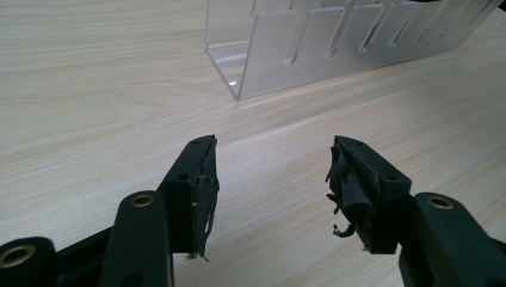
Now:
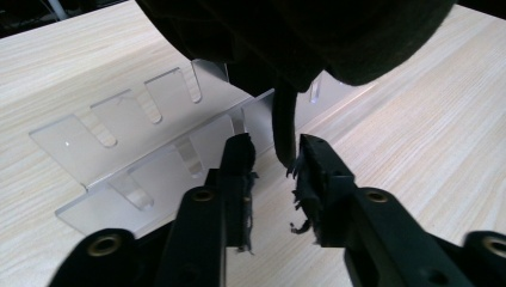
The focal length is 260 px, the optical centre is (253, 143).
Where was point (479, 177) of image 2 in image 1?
out of view
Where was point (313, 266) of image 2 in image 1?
[402, 161]
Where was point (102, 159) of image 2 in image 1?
[232, 22]
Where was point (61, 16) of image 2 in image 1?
out of view
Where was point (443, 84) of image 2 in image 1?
out of view
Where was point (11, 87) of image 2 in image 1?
out of view
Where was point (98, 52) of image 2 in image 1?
out of view
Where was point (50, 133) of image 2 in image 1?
out of view
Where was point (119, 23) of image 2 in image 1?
out of view
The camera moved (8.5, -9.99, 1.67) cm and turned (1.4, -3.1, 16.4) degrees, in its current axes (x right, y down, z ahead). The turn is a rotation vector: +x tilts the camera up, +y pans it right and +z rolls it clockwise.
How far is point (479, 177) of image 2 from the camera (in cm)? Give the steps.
Match in image 1: out of view, so can't triangulate
Estimated depth: about 21.6 cm
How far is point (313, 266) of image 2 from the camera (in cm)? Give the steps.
Match in image 1: (402, 161)
Lens distortion: small
Without the rotation = (402, 161) rotated by (-1.4, 3.1, -16.4) degrees = (421, 122)
Disparity in y = 122 - 266 = -144 px
Pixels from centre = 122 - 143 = -21 px
Depth = (focal length * move down - pixels from centre * move ahead) / disparity = (260 * (-9.99) - (-21) * 1.67) / (-144) = (-2597.4 - (-35.07)) / (-144) = -2562.33 / (-144) = 17.8 cm
